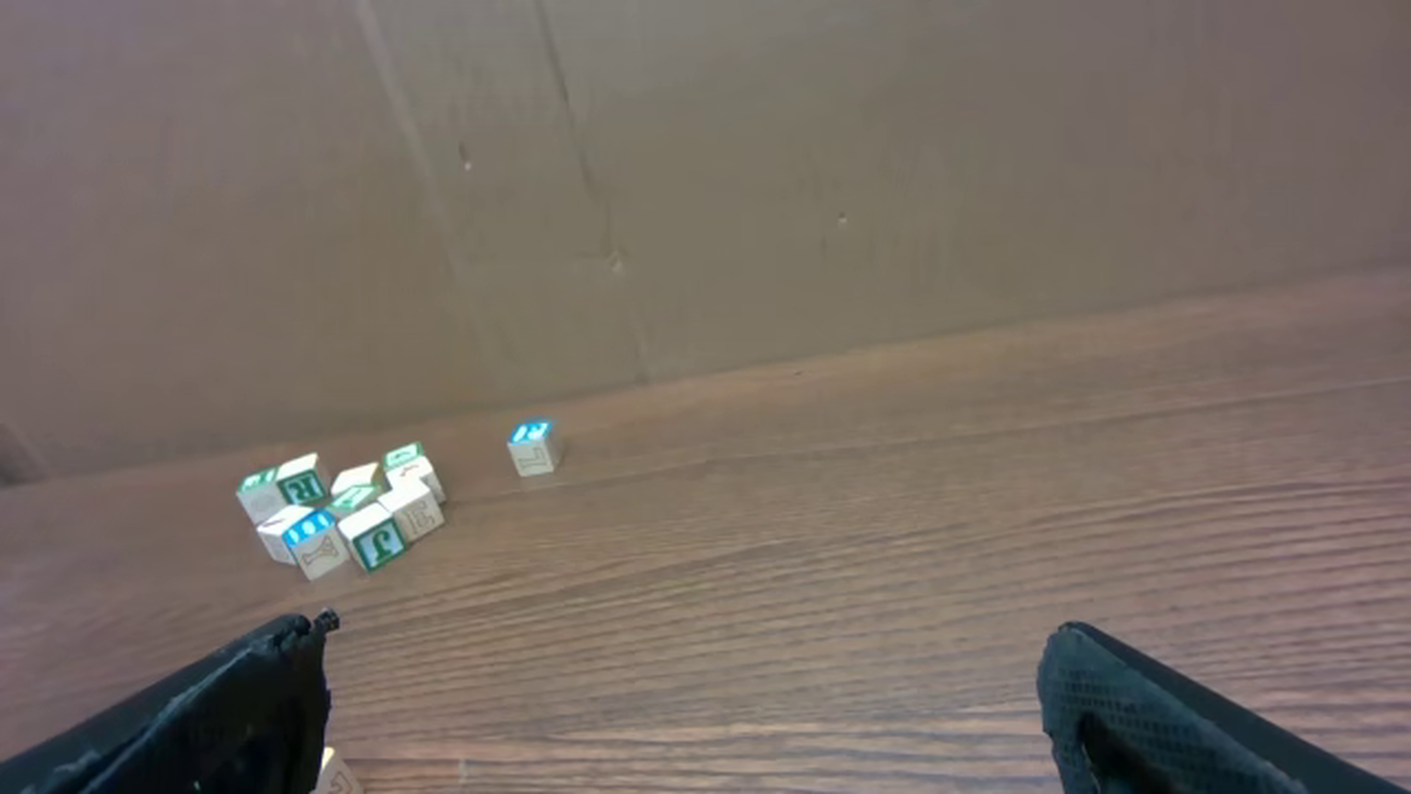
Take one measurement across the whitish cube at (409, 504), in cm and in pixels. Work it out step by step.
Real span ≈ 3.9 cm
Edge pixels: (397, 486), (428, 532)
Span in the image = √((428 - 397)² + (532 - 486)²) = 55 px
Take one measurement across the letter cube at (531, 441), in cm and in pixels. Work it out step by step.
Real span ≈ 4.0 cm
Edge pixels: (525, 422), (542, 472)
Span in the image = √((542 - 525)² + (472 - 422)²) = 53 px
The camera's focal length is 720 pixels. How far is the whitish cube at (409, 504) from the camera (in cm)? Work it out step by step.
Distance from the camera = focal length · real span / span in the image = 720 · 3.9 / 55 = 51.1 cm
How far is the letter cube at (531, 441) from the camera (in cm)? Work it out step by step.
Distance from the camera = focal length · real span / span in the image = 720 · 4.0 / 53 = 54.3 cm
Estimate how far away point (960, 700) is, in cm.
29.1
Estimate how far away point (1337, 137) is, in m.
0.502
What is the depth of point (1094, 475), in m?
0.398
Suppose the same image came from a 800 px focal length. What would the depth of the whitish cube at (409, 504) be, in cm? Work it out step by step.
Distance from the camera = focal length · real span / span in the image = 800 · 3.9 / 55 = 56.7 cm
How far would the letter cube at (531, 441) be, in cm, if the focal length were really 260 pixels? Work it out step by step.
Distance from the camera = focal length · real span / span in the image = 260 · 4.0 / 53 = 19.6 cm
